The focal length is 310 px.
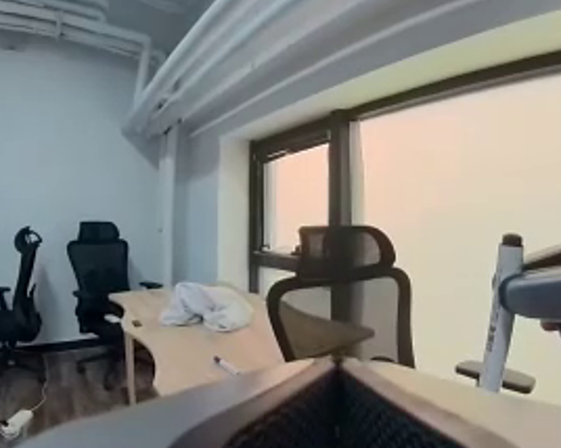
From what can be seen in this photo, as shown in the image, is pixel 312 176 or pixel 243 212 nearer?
pixel 312 176

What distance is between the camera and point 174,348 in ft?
3.434

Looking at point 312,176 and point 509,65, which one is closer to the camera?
point 509,65

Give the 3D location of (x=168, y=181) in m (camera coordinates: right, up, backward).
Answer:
(-0.947, 0.354, -2.620)

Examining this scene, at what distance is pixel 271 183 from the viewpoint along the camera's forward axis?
2.269 m

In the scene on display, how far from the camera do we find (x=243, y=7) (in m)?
1.064

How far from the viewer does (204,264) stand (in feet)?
7.907

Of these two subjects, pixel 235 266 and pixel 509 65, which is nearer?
pixel 509 65

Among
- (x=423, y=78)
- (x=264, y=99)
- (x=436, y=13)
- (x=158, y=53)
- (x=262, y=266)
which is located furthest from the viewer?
(x=158, y=53)

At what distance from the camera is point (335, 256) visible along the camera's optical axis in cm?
93.6

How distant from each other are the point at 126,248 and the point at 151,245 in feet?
1.144

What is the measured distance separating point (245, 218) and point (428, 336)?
150.3 cm

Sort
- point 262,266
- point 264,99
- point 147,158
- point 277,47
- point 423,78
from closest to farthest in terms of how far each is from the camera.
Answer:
point 423,78 → point 277,47 → point 264,99 → point 262,266 → point 147,158

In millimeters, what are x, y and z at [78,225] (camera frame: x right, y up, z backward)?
(-1727, -21, -2528)

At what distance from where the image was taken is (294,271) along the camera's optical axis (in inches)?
78.14

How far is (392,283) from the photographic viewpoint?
1.004m

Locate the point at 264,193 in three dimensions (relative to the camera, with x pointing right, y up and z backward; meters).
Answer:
(-0.117, 0.221, -2.309)

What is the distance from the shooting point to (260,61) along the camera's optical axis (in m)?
1.548

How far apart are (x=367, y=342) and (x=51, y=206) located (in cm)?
265.5

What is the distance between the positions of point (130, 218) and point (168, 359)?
214.9cm

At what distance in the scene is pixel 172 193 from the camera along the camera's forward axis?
8.671ft

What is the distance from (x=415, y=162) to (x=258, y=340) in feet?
3.393

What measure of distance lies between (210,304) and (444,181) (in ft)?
3.730
